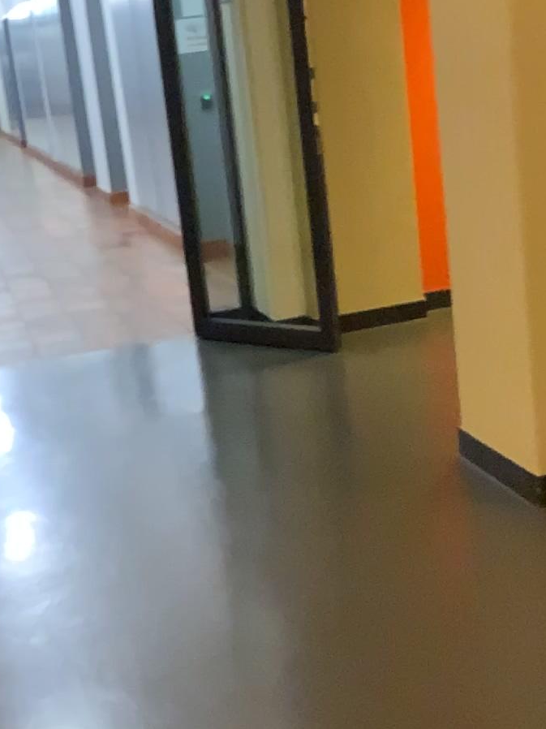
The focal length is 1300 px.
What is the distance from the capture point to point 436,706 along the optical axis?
9.01 ft

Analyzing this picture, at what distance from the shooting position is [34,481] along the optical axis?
4.44 meters

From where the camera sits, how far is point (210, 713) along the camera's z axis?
9.25 feet

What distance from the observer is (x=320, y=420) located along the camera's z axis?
15.7ft

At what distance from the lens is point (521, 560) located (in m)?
3.40

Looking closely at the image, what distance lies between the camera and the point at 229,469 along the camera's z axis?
172 inches
